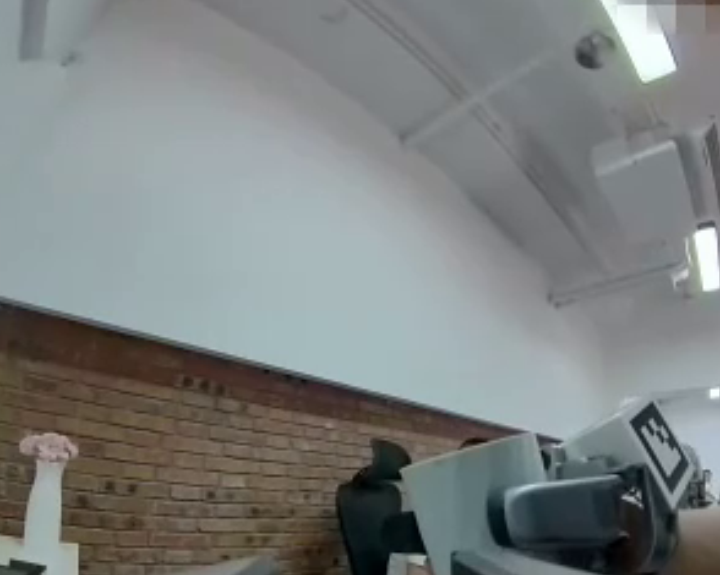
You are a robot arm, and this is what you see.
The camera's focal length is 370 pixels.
### So how far away from us is the surface at 356,238 in this picture, in meters?
roughly 1.82 m

### The surface at 544,395 or the surface at 113,466: which one is nearer the camera?
the surface at 113,466

### Could you estimate how far the surface at 397,231 is from the camera, in meters?
roughly 2.05 m

### Of the two, the surface at 348,96 and the surface at 400,397, which is closest to the camera?
the surface at 400,397

